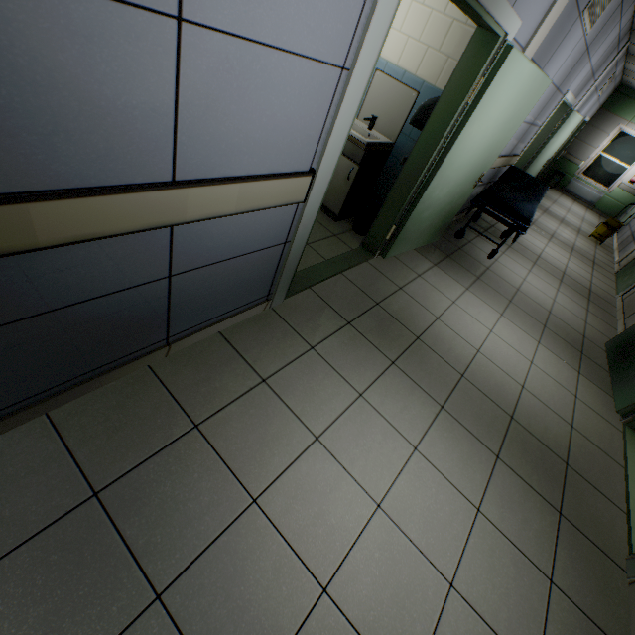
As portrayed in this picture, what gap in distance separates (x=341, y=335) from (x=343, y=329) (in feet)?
0.26

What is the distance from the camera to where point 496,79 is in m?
2.55

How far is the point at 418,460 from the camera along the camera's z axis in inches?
82.2

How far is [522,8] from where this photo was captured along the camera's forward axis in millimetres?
2301

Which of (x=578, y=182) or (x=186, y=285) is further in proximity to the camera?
(x=578, y=182)

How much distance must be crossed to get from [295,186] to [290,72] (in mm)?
508

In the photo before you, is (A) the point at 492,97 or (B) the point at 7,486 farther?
(A) the point at 492,97

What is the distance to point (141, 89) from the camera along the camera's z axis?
95 cm

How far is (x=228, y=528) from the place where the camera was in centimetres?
149

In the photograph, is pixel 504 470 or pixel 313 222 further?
pixel 504 470

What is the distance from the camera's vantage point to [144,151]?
1078mm

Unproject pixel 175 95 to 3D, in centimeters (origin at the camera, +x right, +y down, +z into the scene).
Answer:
(-46, -72, 103)

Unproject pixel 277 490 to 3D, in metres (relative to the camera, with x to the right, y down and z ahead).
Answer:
(-0.21, 0.91, 1.67)

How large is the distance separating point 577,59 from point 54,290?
6578 millimetres

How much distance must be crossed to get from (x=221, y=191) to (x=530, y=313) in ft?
14.1

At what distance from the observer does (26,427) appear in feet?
4.87

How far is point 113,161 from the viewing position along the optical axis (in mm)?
1029

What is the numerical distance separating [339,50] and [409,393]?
2150mm

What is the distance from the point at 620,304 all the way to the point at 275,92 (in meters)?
6.82

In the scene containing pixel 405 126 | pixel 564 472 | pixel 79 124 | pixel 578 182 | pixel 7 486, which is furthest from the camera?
pixel 578 182

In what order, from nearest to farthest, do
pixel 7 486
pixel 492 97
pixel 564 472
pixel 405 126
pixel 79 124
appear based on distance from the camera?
1. pixel 79 124
2. pixel 7 486
3. pixel 564 472
4. pixel 492 97
5. pixel 405 126

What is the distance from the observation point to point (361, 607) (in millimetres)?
1463

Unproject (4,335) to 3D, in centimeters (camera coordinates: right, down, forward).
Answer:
(-114, 7, 116)
